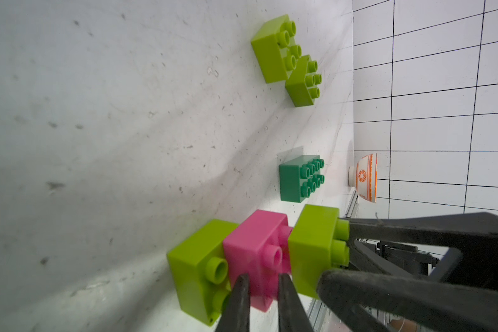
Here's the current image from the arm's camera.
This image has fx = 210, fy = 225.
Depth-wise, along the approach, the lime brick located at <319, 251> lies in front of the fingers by 6 mm.
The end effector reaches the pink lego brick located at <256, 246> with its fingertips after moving 1 mm to the right, 17 mm up and 3 mm forward.
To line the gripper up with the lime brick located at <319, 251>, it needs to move 29 mm to the right.
